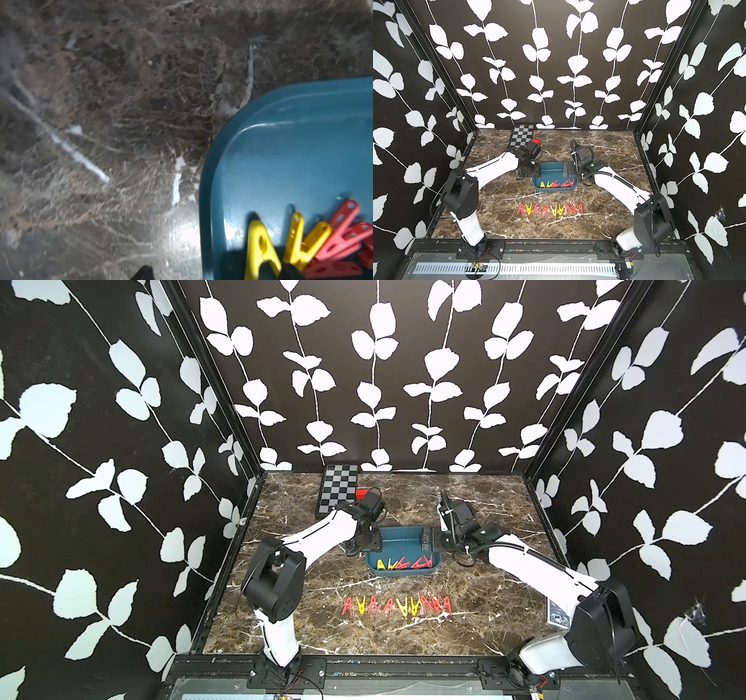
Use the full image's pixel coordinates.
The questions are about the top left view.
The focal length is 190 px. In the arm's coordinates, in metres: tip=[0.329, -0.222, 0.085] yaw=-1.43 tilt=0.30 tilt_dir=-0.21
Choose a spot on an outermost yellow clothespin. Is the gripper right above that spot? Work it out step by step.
Outermost yellow clothespin: pixel (259, 252)
Going straight down, the gripper lands at: (214, 272)
Offset right in the image ≈ 0.042 m
Offset up in the image ≈ -0.027 m (measured parallel to the ground, though from here the point appears above the landing spot)
Image right, in the arm's axes = (cos(yaw), sin(yaw)) = (cos(-1.43), sin(-1.43)) = (0.140, -0.990)
Image up, in the arm's axes = (-sin(yaw), cos(yaw)) = (0.990, 0.140)
Move = offset right × image right + offset up × image up = 0.042 × (0.140, -0.990) + (-0.027) × (0.990, 0.140) = (-0.021, -0.045) m
Goal = tip + move = (0.329, -0.222) + (-0.021, -0.045) = (0.308, -0.267) m
Distance to move = √((-0.021)² + (-0.045)²) = 0.050 m
Lined up (within 0.02 m)? 0.050 ≥ 0.02, so no
